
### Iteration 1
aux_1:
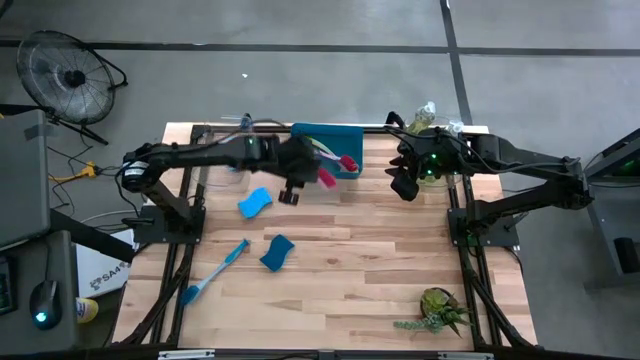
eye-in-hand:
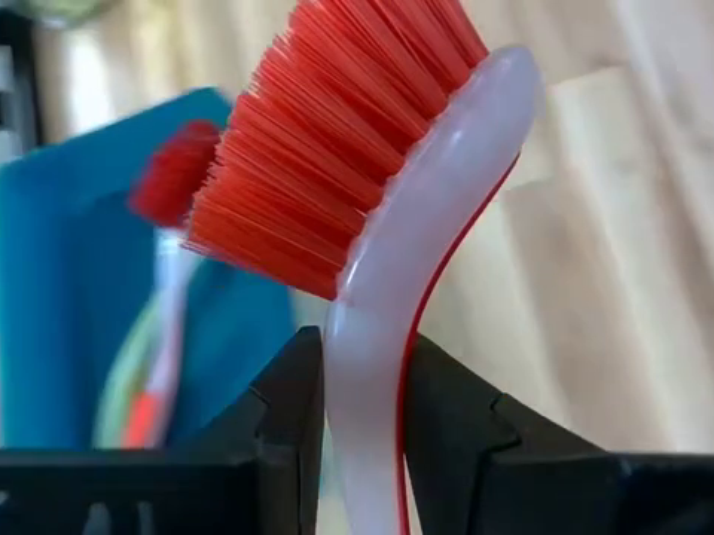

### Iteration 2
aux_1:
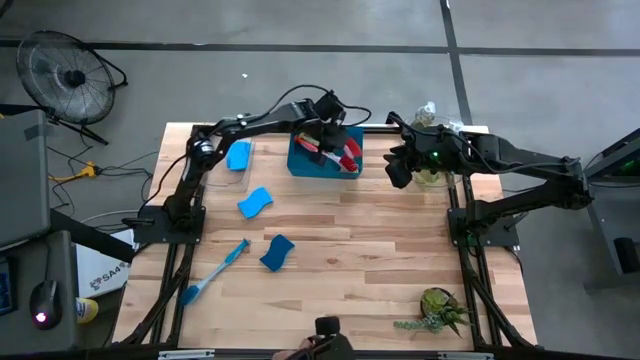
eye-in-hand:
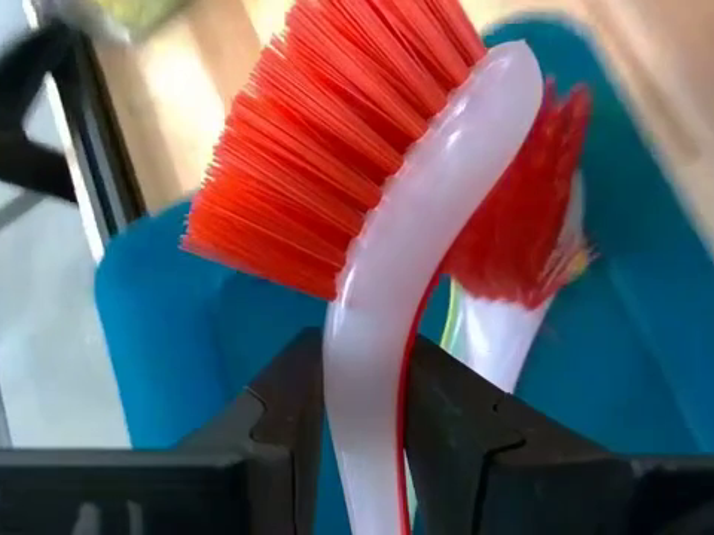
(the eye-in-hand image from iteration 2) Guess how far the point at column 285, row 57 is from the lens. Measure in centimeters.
8.0cm

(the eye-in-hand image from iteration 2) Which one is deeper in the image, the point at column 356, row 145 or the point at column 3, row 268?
the point at column 3, row 268

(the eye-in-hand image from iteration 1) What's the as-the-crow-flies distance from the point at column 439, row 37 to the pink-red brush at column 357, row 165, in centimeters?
2.5cm

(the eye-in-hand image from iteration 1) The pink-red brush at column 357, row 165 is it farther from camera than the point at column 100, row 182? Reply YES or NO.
NO

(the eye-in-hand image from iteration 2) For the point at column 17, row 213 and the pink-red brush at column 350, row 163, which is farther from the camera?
the point at column 17, row 213

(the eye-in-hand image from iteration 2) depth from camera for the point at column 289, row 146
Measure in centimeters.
8.1cm

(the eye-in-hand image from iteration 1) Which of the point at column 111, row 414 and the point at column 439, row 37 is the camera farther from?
the point at column 111, row 414

